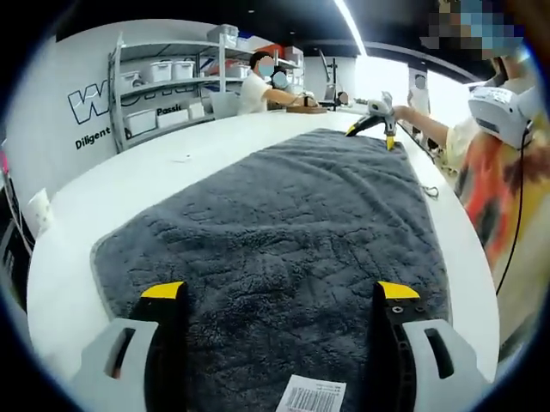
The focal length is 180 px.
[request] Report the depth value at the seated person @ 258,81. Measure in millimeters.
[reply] 1327
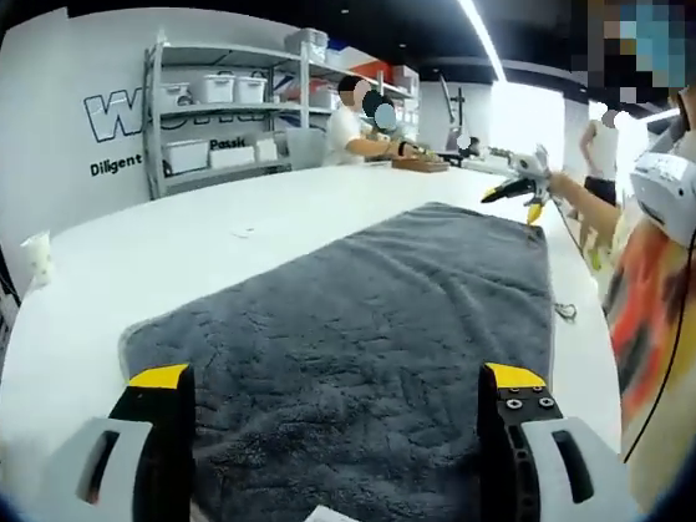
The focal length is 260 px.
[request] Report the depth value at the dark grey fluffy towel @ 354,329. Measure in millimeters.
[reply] 232
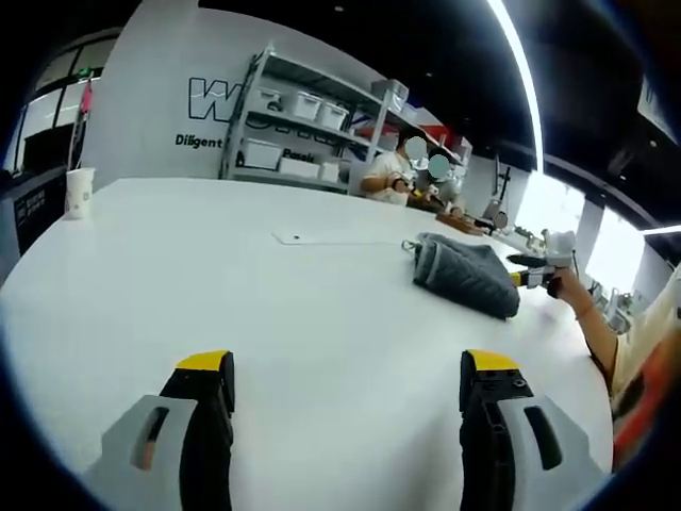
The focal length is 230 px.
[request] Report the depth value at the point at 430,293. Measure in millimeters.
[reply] 302
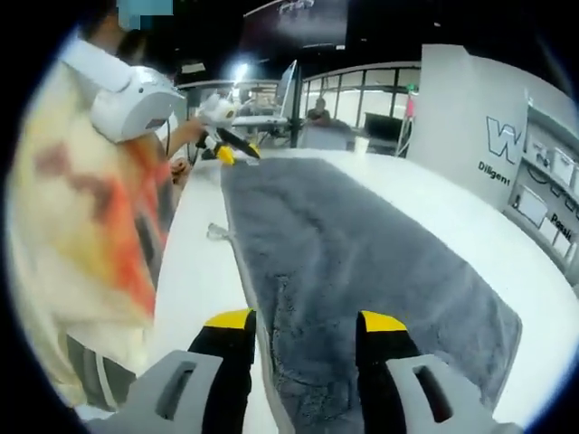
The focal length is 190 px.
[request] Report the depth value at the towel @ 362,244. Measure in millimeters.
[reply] 253
